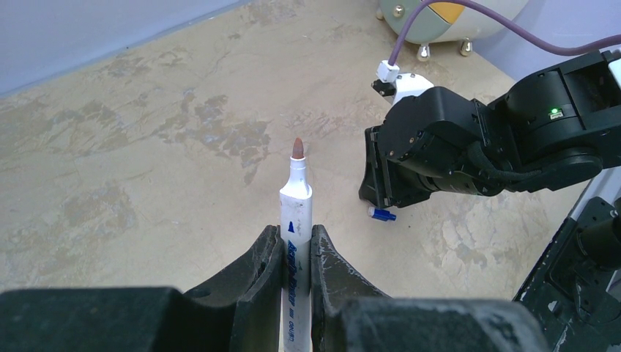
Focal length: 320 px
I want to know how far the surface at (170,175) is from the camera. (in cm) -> Approx. 44.2cm.
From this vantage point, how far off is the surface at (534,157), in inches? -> Approx. 9.0in.
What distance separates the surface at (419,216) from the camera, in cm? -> Approx. 46.8cm.
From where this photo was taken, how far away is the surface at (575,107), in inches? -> Approx. 8.4in.
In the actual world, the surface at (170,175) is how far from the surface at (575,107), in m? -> Approx. 0.447m.
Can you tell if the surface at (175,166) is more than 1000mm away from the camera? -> No.
